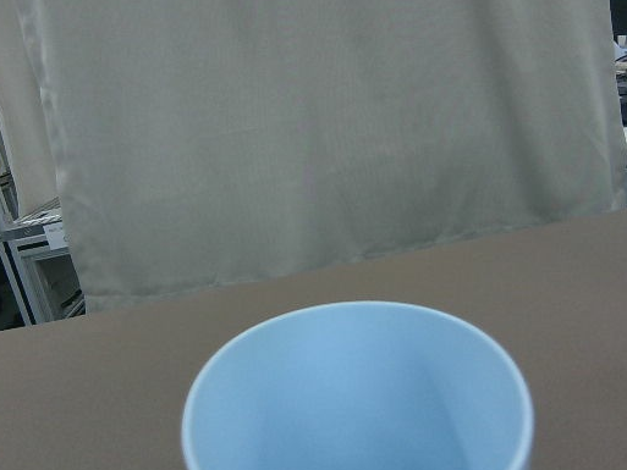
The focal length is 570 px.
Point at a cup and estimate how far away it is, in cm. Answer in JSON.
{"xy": [440, 410], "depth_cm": 17.5}
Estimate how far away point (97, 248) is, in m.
1.078
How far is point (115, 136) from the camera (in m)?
1.041
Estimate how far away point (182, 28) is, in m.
1.012
